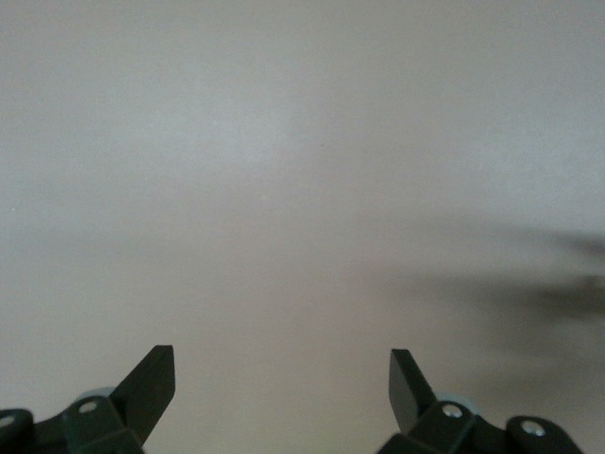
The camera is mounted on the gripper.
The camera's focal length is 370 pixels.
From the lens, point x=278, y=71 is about 0.549 m away.
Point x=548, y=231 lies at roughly 0.539 m from the camera.
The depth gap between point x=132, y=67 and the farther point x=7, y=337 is 0.091 m.
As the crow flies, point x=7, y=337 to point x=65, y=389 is 0.142 m.
